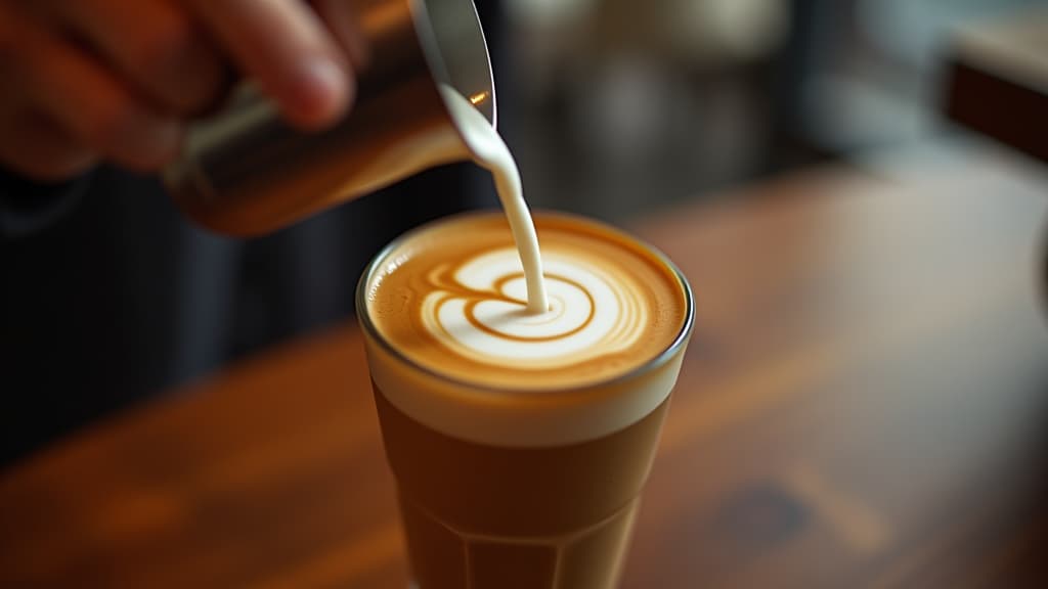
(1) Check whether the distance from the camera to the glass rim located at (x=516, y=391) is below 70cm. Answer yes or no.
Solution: Yes.
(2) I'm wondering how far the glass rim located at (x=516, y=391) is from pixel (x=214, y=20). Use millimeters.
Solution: 108mm.
